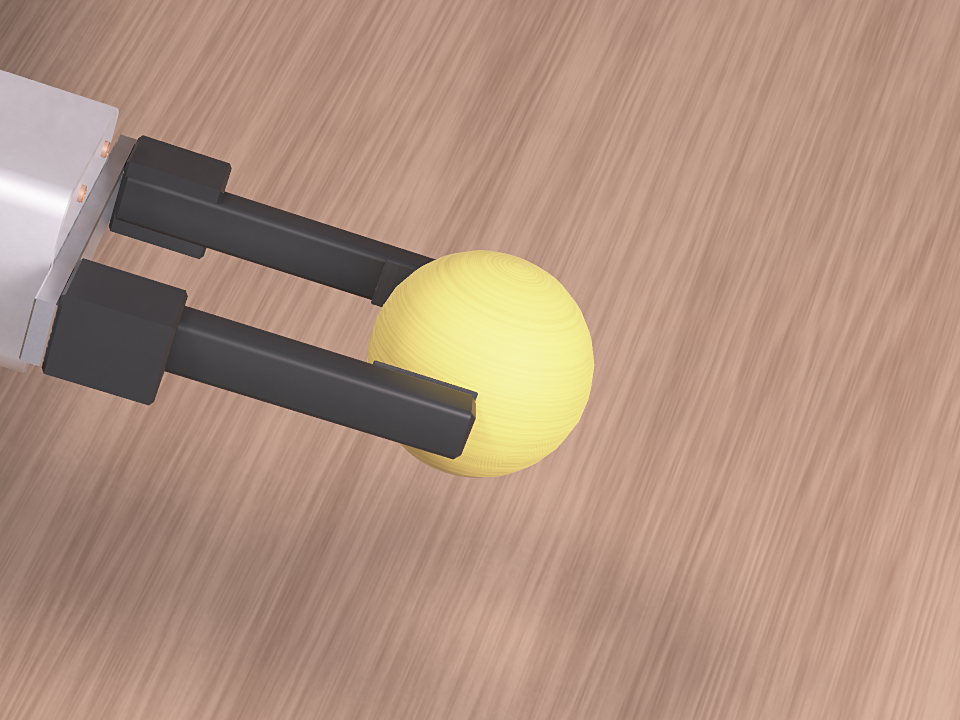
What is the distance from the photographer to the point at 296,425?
0.845 meters

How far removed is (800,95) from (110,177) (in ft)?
1.603

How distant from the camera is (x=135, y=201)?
55.1 cm

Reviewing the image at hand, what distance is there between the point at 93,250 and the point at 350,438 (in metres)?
0.327

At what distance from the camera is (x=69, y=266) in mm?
482

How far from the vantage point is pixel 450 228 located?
89.8cm

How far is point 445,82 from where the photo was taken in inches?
37.08

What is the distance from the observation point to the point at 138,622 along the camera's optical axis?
0.798 m

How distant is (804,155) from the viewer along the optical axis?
0.916 meters

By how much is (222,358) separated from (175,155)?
0.339 ft

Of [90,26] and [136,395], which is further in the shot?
[90,26]

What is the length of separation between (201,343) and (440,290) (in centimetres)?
7.2

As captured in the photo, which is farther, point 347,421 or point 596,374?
point 596,374

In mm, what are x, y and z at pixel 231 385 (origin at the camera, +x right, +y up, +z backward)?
(-66, -7, -486)

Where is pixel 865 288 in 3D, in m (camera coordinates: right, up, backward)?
(0.185, 0.034, -0.877)

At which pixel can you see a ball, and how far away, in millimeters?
(492, 354), 503 millimeters

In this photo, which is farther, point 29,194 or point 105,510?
point 105,510

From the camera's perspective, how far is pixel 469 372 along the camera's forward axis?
0.503 m
